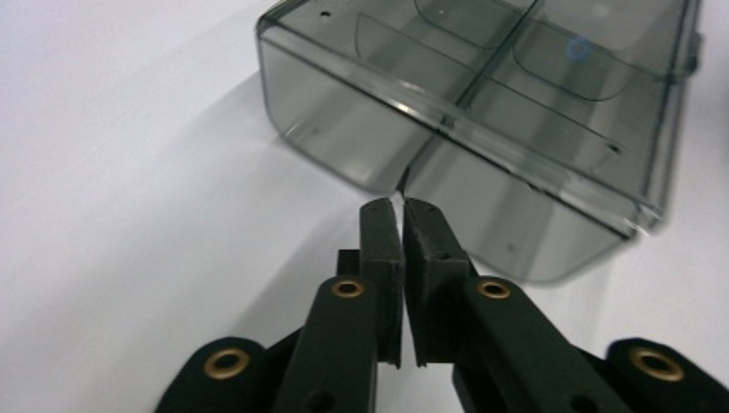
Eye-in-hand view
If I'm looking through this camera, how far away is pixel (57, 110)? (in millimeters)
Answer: 144 mm
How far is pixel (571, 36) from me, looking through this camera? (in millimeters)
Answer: 219 mm
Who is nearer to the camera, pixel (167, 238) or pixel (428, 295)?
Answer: pixel (428, 295)
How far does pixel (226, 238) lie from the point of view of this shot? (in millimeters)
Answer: 124 mm
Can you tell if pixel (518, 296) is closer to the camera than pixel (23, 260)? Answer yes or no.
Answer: yes
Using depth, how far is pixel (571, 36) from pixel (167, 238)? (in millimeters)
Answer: 239 mm
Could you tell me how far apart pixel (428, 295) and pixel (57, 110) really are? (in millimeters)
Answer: 159 mm
